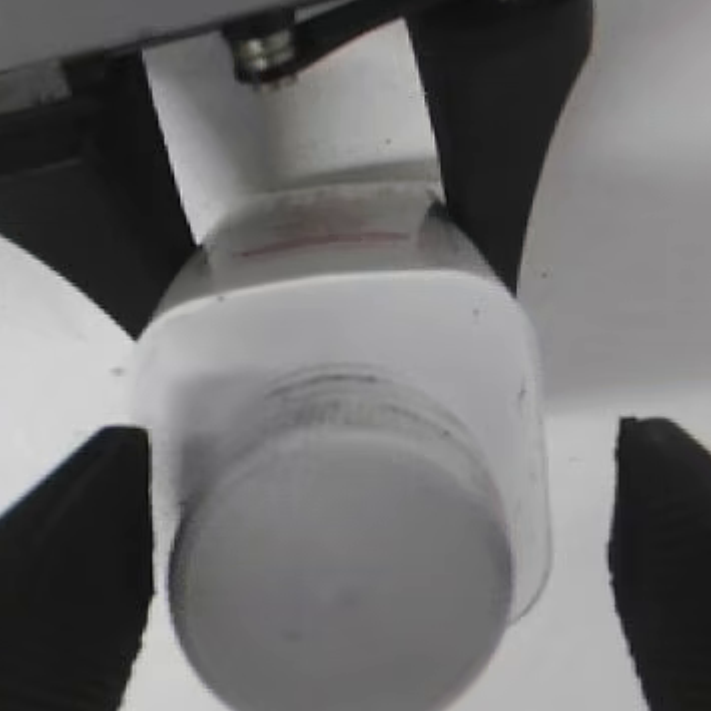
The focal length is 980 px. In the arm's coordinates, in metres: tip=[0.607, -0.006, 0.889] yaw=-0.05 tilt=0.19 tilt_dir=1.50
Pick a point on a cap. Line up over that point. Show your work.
Cap: at (345, 601)
Going straight down, the gripper lands at: (387, 498)
Offset right in the image ≈ -0.005 m
Offset up in the image ≈ -0.004 m
Image right, in the arm's axes = (cos(yaw), sin(yaw)) = (cos(-0.05), sin(-0.05)) = (0.999, -0.050)
Image up, in the arm's axes = (-sin(yaw), cos(yaw)) = (0.050, 0.999)
Move = offset right × image right + offset up × image up = -0.005 × (0.999, -0.050) + (-0.004) × (0.050, 0.999) = (-0.005, -0.004) m
Goal = tip + move = (0.607, -0.006) + (-0.005, -0.004) = (0.602, -0.010) m
Distance to move = √((-0.005)² + (-0.004)²) = 0.006 m
Already lined up (within 0.02 m)? 0.006 < 0.02, so yes
